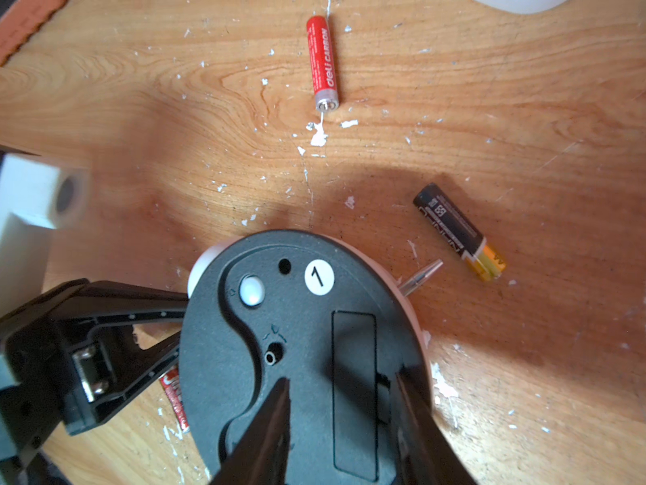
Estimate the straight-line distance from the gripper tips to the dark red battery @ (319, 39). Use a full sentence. The Euclidean distance from the gripper fingertips to the dark red battery @ (319, 39) is 16.7 centimeters.
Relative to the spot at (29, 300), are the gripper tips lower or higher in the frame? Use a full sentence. In the frame, the gripper tips appear lower than the spot at (29, 300).
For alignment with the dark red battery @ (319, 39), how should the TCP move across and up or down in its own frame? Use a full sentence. To line the gripper up with the dark red battery @ (319, 39) in its own frame, it should move 1.4 centimeters left and 11.2 centimeters up.
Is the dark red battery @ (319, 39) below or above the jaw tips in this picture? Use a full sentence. The dark red battery @ (319, 39) appears above the jaw tips in the picture.
